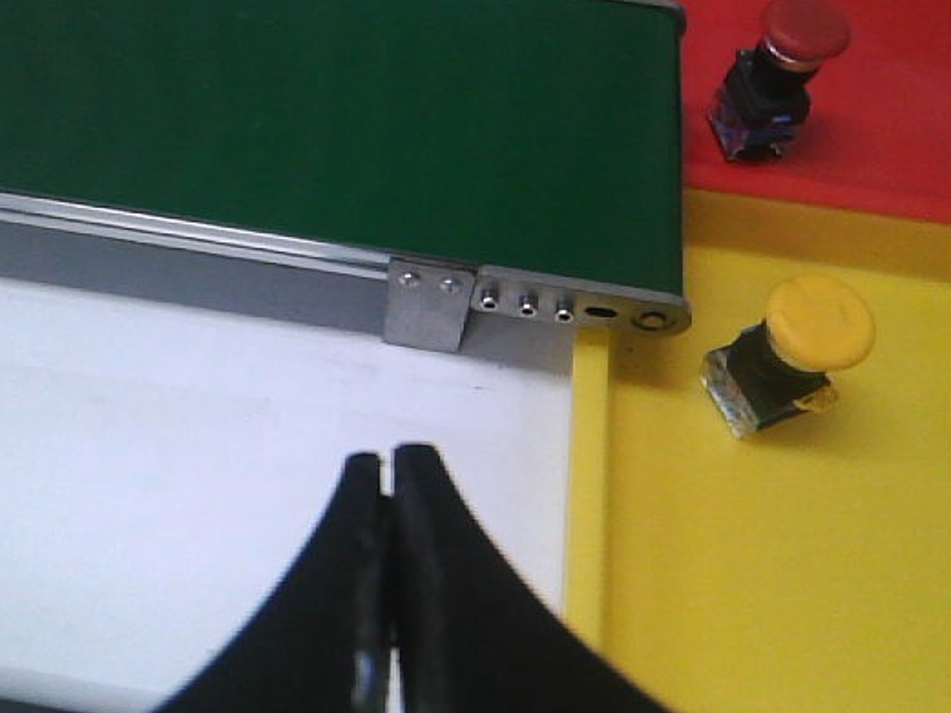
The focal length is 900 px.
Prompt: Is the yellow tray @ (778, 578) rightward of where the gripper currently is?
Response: Yes.

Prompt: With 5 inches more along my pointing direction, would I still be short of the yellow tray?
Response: Yes.

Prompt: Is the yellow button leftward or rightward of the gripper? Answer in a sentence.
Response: Relative to my fingers, the yellow button is on my right.

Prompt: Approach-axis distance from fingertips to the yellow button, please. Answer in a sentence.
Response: The along-axis distance from the fingertips to the yellow button works out to 7.9 inches.

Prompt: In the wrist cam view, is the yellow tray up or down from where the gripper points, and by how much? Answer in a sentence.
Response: According to the wrist camera, the yellow tray sits relative to the claw's center line at 6.4 inches down.

